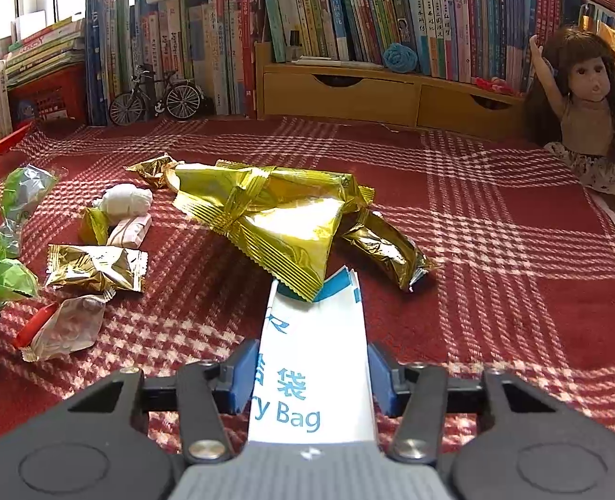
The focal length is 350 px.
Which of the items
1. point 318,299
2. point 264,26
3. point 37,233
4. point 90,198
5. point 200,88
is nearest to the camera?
point 318,299

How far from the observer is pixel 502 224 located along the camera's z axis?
0.952ft

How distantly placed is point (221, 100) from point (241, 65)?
0.08 metres

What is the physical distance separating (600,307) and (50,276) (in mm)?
402

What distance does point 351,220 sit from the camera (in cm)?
25.1

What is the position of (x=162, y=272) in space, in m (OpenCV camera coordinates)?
(-0.101, 0.015, 0.235)

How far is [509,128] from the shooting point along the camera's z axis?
1.549 ft

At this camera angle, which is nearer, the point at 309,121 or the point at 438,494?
the point at 438,494

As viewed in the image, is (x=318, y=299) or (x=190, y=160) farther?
(x=190, y=160)

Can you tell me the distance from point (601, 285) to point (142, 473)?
12.78 inches

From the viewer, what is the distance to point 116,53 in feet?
1.71

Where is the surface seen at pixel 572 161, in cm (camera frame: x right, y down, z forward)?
(37.8, -13.0, 39.1)

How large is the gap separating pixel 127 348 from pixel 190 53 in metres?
0.56

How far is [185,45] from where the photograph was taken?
1.752 ft

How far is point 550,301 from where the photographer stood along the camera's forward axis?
21.1 cm

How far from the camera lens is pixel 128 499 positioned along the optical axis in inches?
1.51

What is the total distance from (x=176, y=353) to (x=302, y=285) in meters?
0.08

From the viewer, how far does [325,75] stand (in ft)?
1.66

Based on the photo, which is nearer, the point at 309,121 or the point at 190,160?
the point at 190,160

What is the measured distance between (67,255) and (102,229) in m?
0.05

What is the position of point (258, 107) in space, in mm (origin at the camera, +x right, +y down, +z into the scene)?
(-80, -235, 547)

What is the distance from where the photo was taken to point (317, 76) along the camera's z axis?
0.51 metres

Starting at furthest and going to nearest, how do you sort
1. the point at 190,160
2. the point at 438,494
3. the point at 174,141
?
the point at 174,141
the point at 190,160
the point at 438,494
